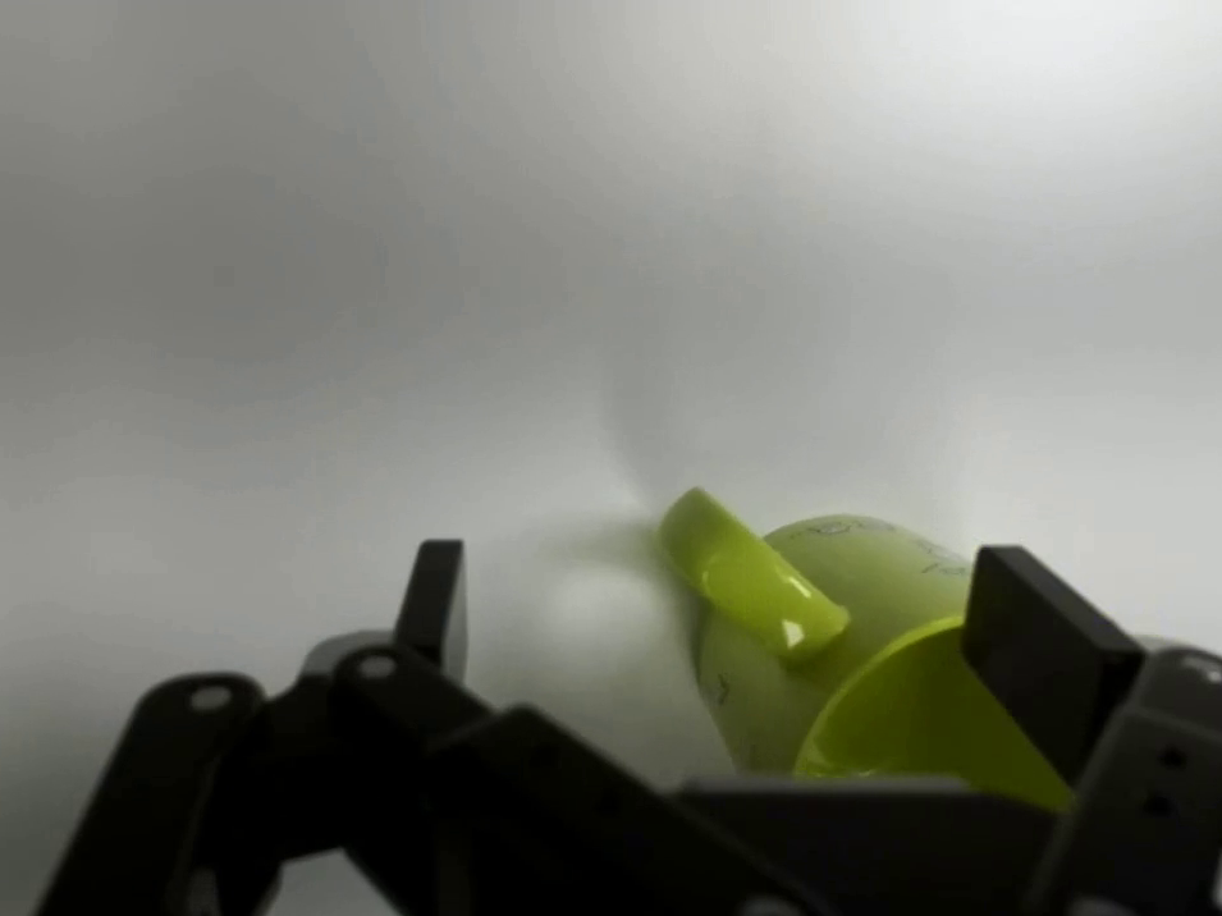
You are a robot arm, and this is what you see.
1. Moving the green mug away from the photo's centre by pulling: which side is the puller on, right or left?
Right.
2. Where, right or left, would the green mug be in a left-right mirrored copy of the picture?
Left.
